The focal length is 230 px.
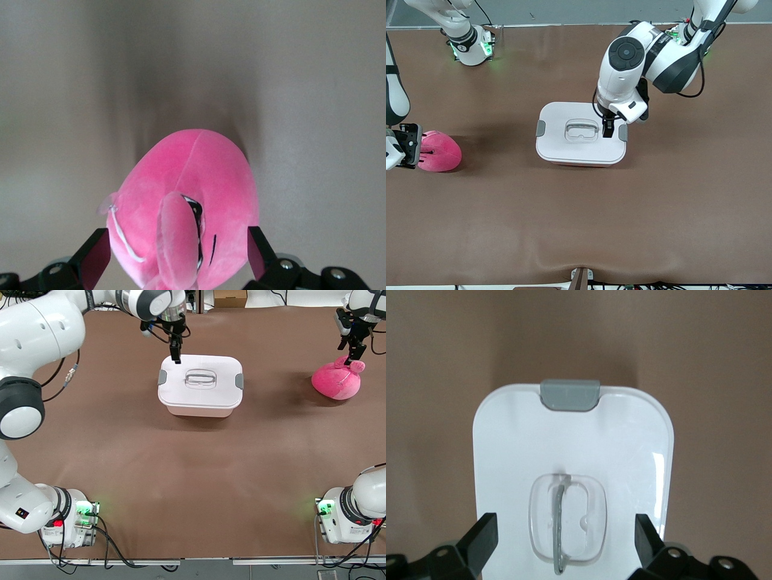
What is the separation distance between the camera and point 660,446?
10.29 inches

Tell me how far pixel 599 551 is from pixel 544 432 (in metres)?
0.167

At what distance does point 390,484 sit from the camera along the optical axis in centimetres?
47.0

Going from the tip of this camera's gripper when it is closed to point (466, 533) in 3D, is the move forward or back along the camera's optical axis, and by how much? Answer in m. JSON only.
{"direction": "back", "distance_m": 0.042}

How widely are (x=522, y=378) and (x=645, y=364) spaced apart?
0.211m

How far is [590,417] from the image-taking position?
0.850 feet

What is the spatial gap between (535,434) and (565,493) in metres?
0.080

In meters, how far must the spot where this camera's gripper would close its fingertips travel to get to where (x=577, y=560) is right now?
0.171

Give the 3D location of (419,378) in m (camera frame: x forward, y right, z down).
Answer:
(0.424, -0.295, -0.108)

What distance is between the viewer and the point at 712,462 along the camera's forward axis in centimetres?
41.2

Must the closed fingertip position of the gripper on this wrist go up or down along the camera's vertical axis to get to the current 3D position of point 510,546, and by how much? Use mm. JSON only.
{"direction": "down", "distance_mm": 81}

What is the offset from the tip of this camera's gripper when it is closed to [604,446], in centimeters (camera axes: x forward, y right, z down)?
(10.2, 3.7, -5.2)

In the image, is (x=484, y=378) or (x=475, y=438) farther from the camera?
(x=484, y=378)

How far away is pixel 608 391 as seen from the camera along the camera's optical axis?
0.254 metres

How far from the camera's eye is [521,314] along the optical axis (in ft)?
1.277

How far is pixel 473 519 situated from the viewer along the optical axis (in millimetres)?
469

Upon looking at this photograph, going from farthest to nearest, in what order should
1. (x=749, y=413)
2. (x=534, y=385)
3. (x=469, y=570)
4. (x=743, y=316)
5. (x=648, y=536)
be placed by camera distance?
(x=749, y=413), (x=743, y=316), (x=534, y=385), (x=648, y=536), (x=469, y=570)

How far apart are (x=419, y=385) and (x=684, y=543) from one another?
1.901 ft

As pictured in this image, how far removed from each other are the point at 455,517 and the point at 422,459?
0.435 ft

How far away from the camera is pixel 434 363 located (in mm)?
416

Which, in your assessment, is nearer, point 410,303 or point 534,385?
point 534,385

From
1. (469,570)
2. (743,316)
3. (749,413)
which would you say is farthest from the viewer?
(749,413)

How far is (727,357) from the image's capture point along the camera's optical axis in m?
0.378

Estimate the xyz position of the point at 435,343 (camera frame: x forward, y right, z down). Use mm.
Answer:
(409, -257, -166)

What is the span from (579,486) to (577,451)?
43 millimetres

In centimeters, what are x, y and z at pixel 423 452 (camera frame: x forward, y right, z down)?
(45.1, -30.6, 2.8)

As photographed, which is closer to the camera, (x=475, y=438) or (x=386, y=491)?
(x=475, y=438)
